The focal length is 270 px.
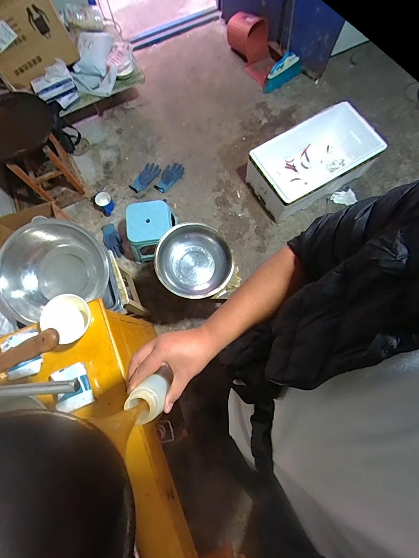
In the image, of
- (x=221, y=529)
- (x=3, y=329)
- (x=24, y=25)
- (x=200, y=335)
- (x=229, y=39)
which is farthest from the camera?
(x=229, y=39)

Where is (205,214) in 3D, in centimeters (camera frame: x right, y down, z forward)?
(-2.5, -42.6, 177.0)

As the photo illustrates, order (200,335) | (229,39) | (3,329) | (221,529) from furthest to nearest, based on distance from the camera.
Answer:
(229,39), (221,529), (3,329), (200,335)

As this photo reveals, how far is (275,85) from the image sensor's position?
6.347 feet

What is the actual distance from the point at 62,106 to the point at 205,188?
1.008 metres

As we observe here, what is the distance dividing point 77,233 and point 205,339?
75.6cm

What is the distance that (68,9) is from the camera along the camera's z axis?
173.0 cm

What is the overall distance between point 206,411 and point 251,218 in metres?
1.187

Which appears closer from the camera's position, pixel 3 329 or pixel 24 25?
pixel 3 329

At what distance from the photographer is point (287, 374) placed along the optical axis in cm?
29.0

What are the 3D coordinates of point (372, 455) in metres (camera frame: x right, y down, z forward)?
(0.141, 0.152, 0.230)

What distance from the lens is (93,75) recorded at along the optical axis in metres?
1.762

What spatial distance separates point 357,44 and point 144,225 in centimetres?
176.6

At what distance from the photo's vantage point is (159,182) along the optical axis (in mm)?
1815

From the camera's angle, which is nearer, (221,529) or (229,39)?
(221,529)

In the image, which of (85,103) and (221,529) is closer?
(221,529)

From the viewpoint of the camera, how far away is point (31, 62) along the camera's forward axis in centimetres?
157.6

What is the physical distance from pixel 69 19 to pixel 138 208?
147.3 centimetres

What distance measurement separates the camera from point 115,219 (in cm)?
176.2

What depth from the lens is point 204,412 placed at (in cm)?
142.2

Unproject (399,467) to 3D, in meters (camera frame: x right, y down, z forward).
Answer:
(0.151, 0.150, 0.211)

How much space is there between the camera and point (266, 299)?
434 mm

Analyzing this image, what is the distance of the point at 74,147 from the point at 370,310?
2.204 m
